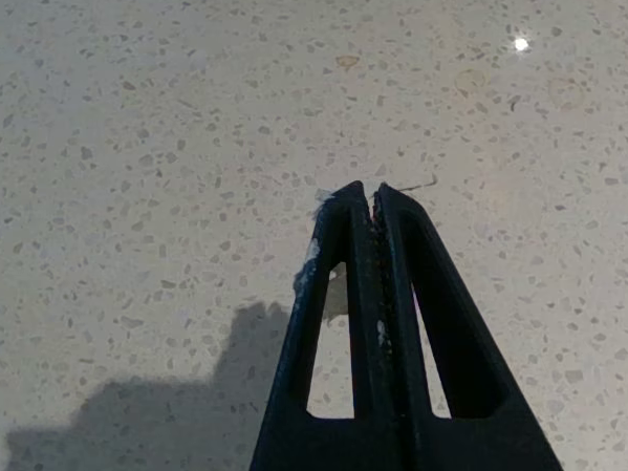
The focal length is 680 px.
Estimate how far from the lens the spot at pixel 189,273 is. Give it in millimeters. 232 millimeters
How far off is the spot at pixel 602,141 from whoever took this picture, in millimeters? 252 millimeters
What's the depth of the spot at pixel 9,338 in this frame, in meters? 0.225 meters
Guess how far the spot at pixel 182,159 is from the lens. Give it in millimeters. 248 millimeters
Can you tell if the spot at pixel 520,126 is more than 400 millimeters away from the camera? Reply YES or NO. NO
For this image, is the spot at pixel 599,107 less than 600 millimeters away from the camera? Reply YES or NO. YES
